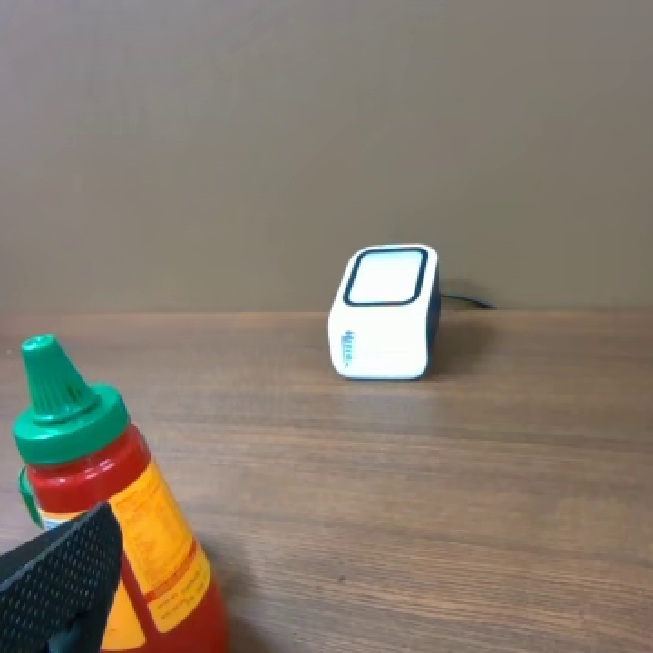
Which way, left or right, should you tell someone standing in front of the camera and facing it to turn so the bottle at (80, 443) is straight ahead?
Right

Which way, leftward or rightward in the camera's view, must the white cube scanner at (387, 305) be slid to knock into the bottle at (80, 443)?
Leftward

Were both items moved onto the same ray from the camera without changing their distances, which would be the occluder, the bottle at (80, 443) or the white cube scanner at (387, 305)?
The bottle

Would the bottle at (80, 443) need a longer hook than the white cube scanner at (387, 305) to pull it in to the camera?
No

